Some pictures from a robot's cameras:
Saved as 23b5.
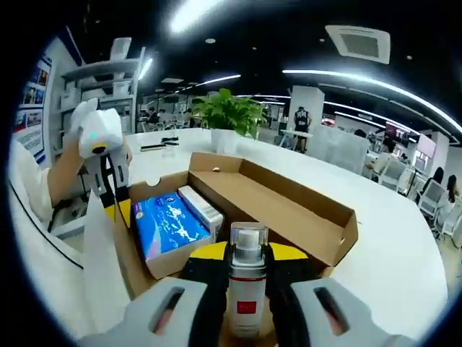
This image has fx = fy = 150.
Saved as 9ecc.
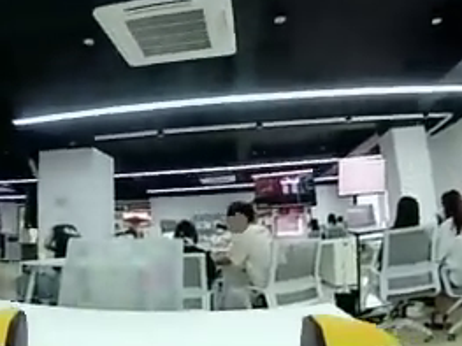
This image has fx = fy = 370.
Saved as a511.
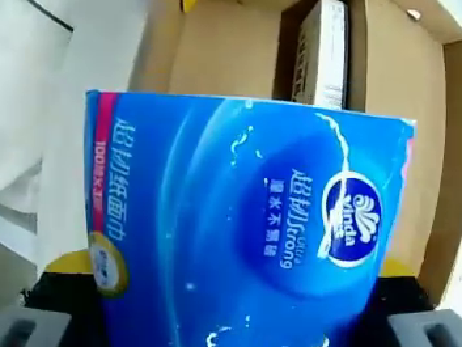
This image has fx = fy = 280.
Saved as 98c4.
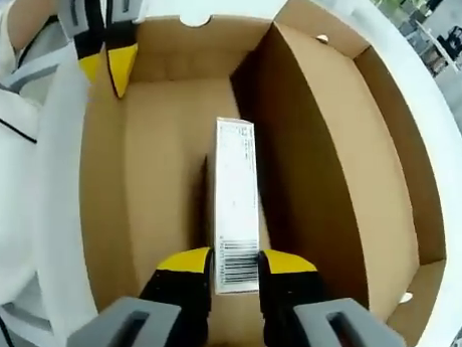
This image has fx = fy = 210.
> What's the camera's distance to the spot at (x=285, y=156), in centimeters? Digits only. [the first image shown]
92.5
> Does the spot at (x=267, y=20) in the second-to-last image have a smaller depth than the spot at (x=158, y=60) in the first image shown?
yes
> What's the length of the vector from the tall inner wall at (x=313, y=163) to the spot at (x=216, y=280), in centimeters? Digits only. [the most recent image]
10.6
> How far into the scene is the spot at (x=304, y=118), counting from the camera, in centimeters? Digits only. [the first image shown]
481.5
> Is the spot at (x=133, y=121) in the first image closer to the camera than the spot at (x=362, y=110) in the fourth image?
no
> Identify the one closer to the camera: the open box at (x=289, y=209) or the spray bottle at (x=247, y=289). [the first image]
spray bottle
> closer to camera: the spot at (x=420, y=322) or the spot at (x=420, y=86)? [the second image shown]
spot at (x=420, y=322)
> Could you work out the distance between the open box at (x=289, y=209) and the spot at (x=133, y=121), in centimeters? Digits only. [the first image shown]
235.4
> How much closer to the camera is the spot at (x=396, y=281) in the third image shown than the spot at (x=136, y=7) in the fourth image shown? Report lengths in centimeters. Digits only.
3.6
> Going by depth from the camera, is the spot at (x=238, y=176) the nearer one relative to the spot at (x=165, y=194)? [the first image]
no
